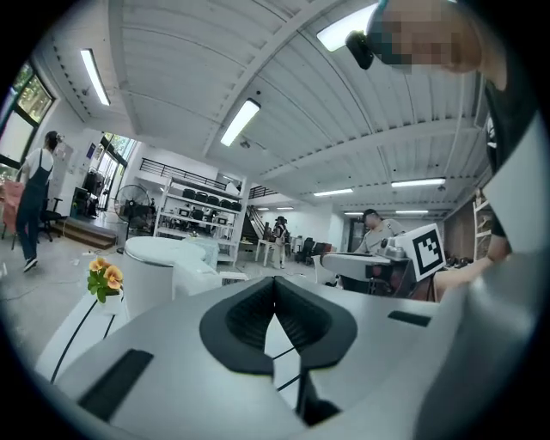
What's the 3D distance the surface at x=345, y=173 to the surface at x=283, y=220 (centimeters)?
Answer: 216.0
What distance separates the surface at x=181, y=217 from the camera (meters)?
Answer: 2.447
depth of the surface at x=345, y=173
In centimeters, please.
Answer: 296.4
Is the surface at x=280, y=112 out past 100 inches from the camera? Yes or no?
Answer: No
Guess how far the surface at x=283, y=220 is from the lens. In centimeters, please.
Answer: 387.2
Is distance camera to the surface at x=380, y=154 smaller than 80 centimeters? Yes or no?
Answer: No
